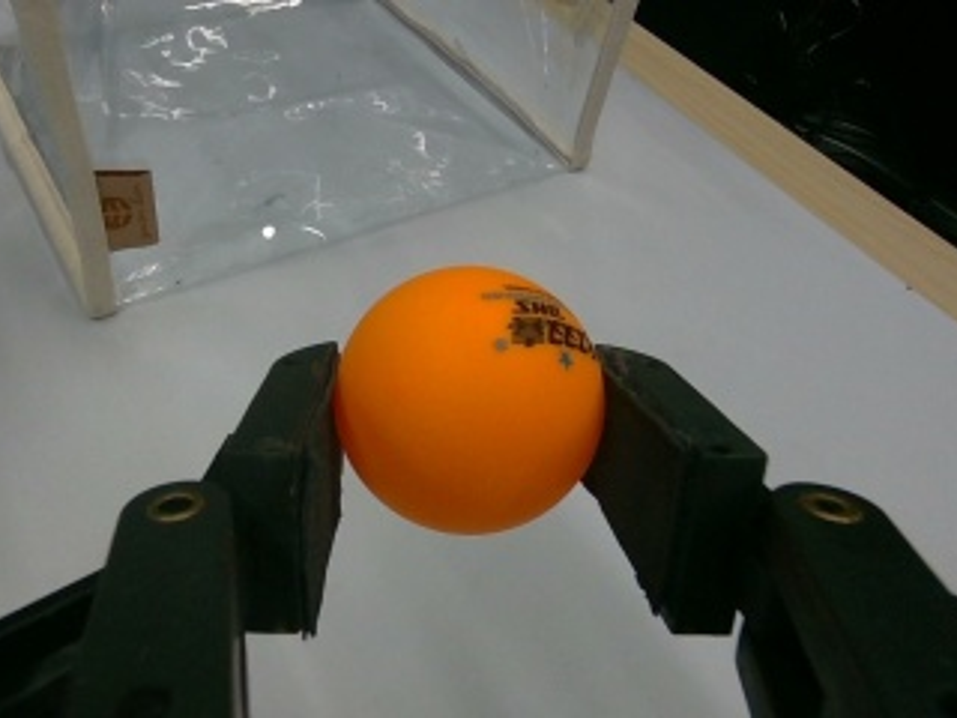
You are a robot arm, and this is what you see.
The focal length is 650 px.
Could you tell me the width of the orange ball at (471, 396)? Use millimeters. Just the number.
32

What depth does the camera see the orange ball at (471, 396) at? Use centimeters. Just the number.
6.9

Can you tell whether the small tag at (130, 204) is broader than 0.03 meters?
no

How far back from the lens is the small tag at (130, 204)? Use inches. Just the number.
8.7

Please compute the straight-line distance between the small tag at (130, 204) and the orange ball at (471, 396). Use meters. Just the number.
0.191

